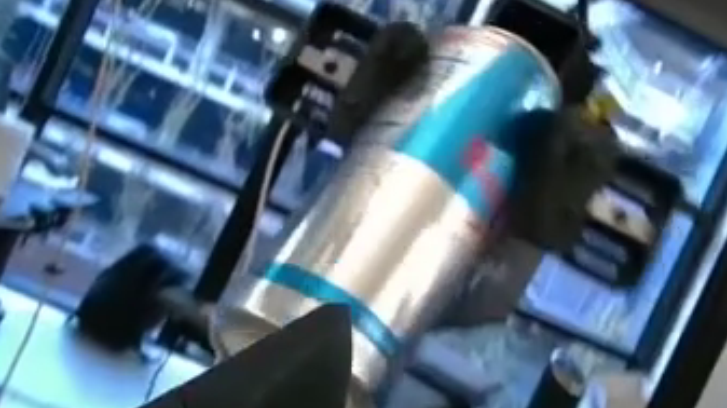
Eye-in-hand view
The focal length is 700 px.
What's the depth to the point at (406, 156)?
20.4 cm
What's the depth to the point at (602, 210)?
27.2 cm
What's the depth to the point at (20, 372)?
277.4 cm
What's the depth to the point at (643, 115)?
357.4 cm
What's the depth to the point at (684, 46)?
351.4 cm
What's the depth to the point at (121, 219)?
349.1 cm
